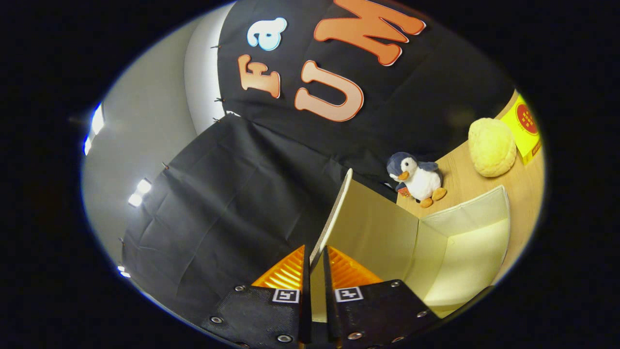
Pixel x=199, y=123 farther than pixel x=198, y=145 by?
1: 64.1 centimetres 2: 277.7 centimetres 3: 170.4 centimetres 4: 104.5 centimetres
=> 4
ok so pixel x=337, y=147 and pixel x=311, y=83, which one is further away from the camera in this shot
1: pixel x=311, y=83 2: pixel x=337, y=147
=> 2
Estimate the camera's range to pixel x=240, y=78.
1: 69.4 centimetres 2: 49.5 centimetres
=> 1
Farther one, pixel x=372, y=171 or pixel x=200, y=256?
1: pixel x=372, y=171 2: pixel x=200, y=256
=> 1
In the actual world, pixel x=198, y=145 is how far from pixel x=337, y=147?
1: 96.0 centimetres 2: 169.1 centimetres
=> 1
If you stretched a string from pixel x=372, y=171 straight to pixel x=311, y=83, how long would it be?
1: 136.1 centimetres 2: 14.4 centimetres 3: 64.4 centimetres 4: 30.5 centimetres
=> 3
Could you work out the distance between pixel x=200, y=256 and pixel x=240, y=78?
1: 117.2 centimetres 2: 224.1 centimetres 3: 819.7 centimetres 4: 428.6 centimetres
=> 1
